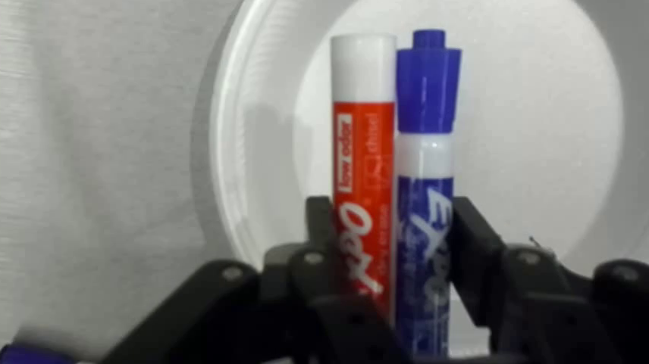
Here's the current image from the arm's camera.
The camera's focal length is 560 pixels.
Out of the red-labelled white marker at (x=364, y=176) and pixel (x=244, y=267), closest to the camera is pixel (x=244, y=267).
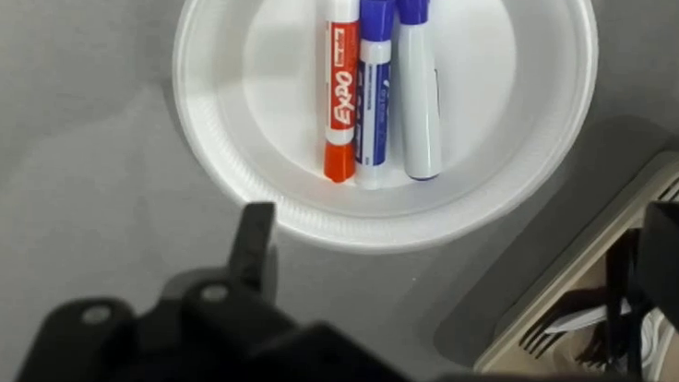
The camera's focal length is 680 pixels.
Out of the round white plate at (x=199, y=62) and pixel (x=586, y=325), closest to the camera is the round white plate at (x=199, y=62).
